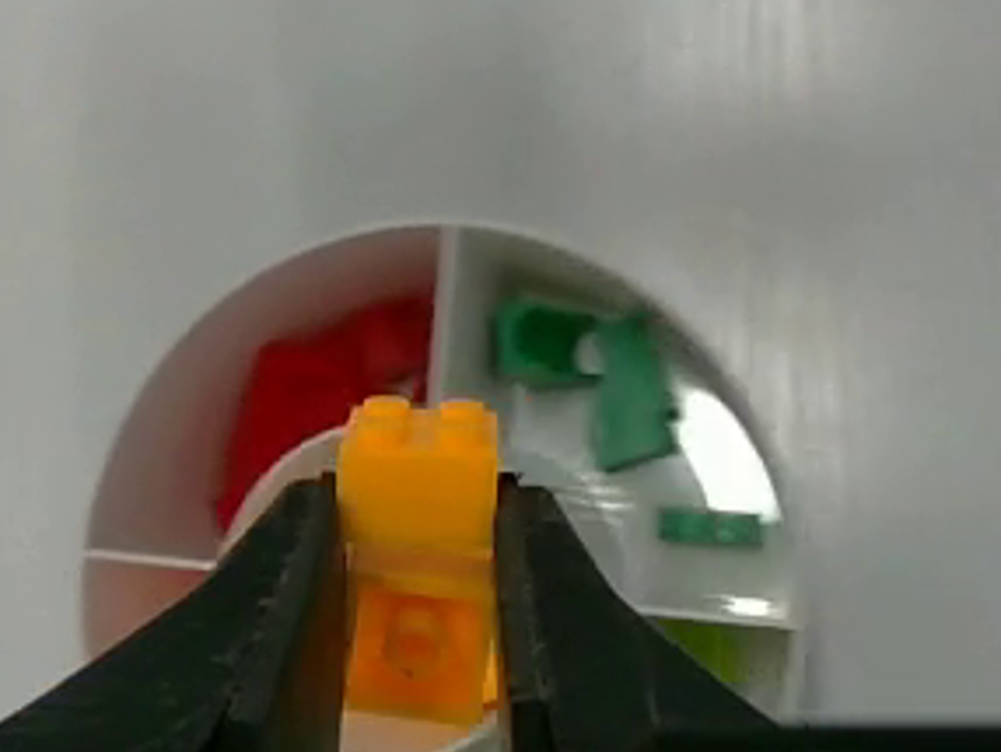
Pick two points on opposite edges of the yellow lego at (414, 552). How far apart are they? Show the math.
Actual size ≈ 3.4 cm
Opposite edges: (408, 713), (420, 409)
Size in the image = √((420 − 408)² + (713 − 409)²) = 304 px
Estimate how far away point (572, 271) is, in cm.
28.6
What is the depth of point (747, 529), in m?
0.313
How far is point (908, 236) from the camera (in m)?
0.347
